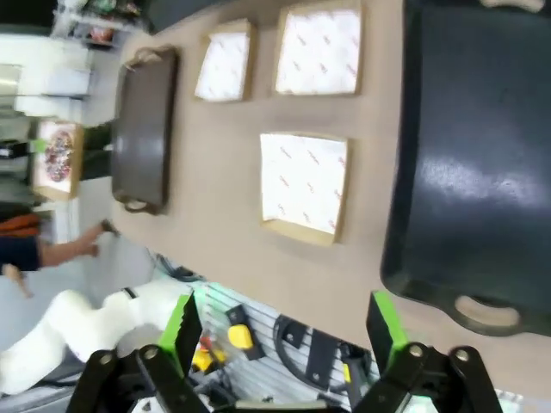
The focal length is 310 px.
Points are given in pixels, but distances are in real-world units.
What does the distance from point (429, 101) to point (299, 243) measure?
27.2cm

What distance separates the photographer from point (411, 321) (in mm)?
370

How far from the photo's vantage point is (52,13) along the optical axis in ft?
8.448

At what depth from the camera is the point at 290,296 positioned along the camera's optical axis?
48.8 cm

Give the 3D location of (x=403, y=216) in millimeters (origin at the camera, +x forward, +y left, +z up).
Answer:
(355, -153, -2)

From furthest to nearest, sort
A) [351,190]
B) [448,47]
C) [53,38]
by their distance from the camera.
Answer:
[53,38]
[351,190]
[448,47]

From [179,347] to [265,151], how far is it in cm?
36.7

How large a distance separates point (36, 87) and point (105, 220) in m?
1.940

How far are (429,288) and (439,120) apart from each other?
0.202m

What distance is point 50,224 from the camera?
3239mm

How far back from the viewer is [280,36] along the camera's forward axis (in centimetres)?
42.9

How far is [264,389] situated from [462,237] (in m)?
0.673

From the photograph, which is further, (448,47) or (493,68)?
(448,47)

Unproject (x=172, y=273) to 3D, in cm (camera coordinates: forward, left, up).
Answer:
(86.9, 30.3, -17.2)

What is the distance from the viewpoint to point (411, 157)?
13.44 inches

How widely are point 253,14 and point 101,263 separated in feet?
11.619

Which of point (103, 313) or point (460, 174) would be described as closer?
point (460, 174)

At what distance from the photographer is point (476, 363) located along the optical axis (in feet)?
0.254

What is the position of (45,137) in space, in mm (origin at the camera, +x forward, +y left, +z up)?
(446, 420, 140)

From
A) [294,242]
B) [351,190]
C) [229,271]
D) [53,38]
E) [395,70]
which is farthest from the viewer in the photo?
[53,38]

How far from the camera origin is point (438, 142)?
1.059 feet

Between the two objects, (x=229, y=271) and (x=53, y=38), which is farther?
(x=53, y=38)

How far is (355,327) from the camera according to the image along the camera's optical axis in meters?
0.422
